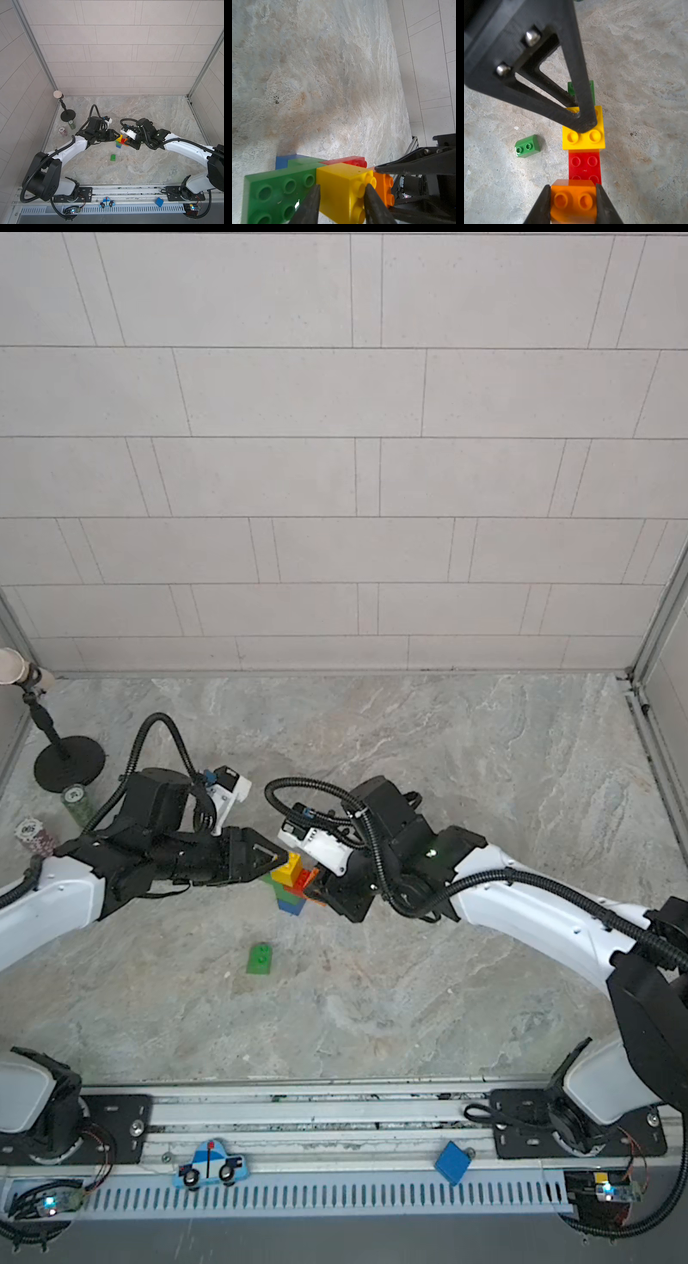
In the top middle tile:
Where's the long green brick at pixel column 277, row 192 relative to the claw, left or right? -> Left, judging by the image.
